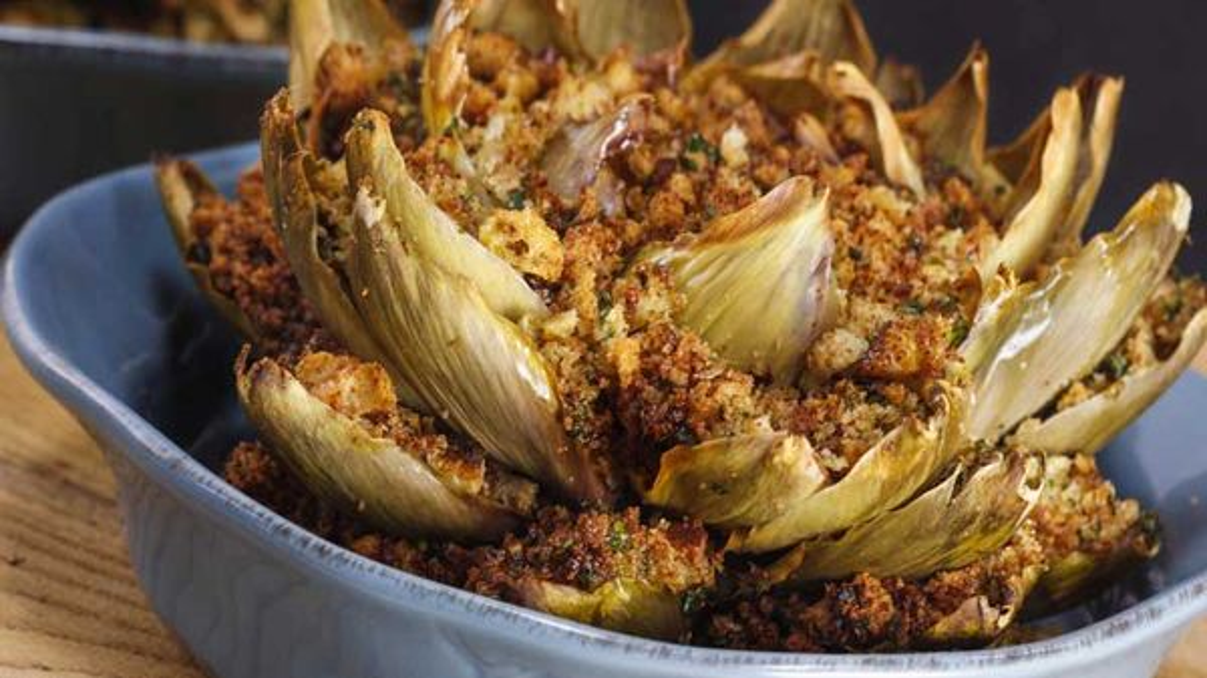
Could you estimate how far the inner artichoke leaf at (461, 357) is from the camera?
The inner artichoke leaf at (461, 357) sits about 302 mm away.
